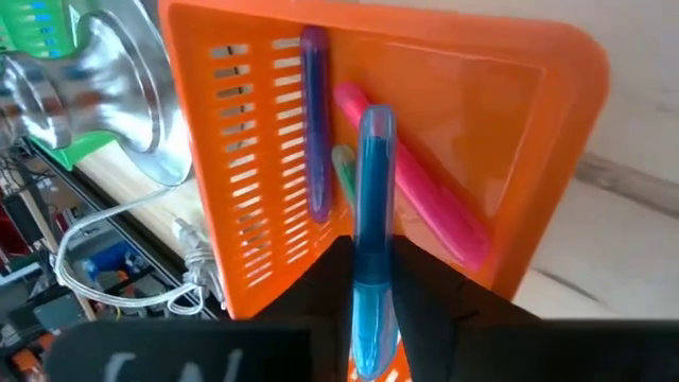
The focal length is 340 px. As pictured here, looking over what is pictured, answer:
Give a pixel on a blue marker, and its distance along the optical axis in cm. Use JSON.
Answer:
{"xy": [373, 233], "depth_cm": 9.4}

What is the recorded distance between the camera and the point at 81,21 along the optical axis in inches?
6.95

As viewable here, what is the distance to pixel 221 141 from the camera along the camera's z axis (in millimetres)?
128

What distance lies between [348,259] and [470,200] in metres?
0.061

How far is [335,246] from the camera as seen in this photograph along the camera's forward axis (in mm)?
96

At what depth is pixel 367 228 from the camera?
0.308ft

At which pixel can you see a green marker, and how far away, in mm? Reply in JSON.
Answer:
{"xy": [344, 169], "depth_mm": 149}

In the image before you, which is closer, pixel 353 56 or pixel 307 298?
pixel 307 298

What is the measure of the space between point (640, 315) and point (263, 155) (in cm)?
14.3

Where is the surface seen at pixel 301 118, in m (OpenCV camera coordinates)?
(-0.017, -0.033, 0.147)

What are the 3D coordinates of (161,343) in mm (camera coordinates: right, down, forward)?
(-19, 15, 35)

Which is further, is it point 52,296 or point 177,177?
point 52,296

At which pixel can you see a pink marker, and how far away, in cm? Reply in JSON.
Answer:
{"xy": [419, 191], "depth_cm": 12.7}

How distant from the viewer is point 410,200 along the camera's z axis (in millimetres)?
130

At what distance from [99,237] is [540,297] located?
2.975 meters

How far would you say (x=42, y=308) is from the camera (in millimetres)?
1979

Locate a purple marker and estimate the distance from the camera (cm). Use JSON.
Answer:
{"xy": [313, 117], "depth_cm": 14.4}

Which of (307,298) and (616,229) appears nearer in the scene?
(307,298)

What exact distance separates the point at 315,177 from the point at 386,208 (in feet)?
0.232

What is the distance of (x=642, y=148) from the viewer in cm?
9.0

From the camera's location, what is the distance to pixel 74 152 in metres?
0.254
